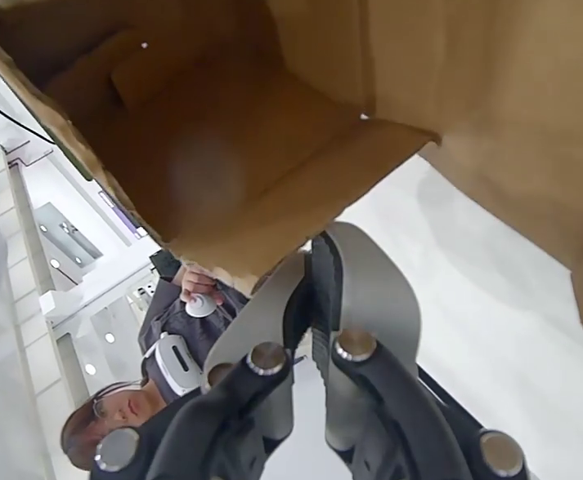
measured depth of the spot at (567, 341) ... 10.6 centimeters
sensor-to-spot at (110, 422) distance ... 98.8 centimeters
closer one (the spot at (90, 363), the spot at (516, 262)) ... the spot at (516, 262)
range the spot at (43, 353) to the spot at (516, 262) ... 651.8 centimeters
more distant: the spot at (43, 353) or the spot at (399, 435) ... the spot at (43, 353)
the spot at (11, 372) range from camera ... 514.3 centimeters
